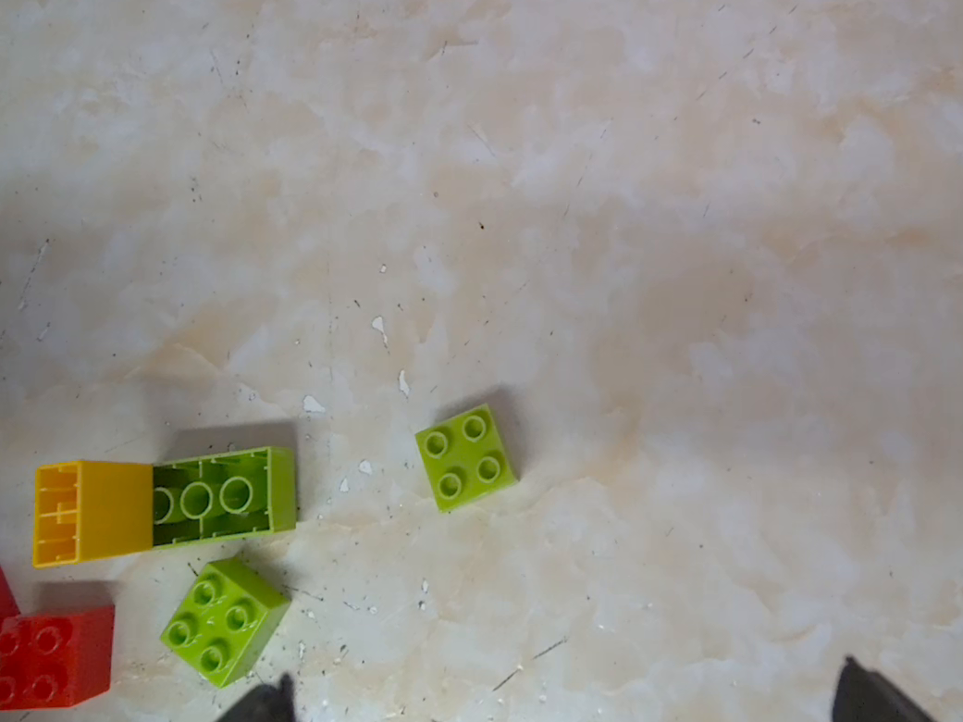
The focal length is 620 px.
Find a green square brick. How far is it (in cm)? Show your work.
Position in the image: (217, 631)
Opposite edges: (186, 597), (264, 646)
Span in the image = sqrt((264 - 186)^2 + (646 - 597)^2) = 92 px
Physical span: about 3.4 cm
Depth = focal length * physical span / span in the image = 620 * 3.4 / 92 = 22.9 cm
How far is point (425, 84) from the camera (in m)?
0.299
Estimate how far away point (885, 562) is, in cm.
24.9
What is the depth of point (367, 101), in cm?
29.9
